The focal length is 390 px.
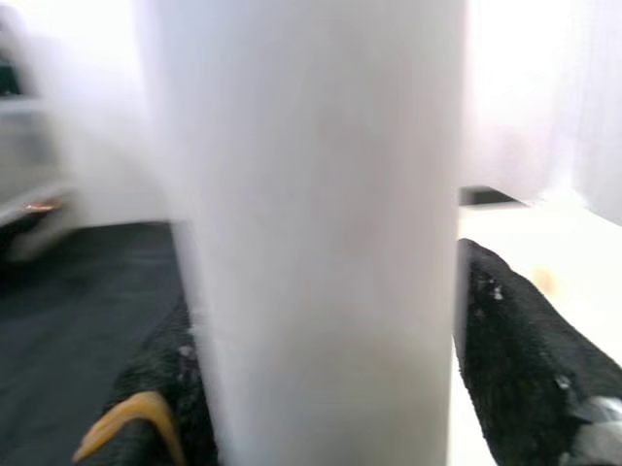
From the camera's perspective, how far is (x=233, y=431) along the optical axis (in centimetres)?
6.2

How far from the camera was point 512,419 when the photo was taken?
62 mm

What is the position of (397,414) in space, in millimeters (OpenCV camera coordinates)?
(14, 30, 63)

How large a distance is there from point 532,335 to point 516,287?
11 millimetres

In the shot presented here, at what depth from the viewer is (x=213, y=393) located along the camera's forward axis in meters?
0.062

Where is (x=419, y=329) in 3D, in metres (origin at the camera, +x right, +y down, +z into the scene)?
(0.017, 0.016, 0.061)

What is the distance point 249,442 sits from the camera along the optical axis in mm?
62

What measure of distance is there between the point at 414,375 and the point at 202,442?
0.035 metres

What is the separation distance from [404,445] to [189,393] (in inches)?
1.43

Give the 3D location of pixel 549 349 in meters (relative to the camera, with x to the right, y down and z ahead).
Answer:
(0.036, 0.018, 0.059)

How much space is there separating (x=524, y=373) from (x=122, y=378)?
6.2 cm

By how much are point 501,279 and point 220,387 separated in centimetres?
5.3

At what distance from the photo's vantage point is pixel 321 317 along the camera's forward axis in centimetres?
5.7

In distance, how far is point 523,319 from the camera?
6.4cm

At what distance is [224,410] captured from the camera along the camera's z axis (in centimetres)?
6.2

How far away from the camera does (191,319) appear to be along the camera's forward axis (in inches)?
2.61

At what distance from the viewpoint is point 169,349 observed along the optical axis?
2.45 inches
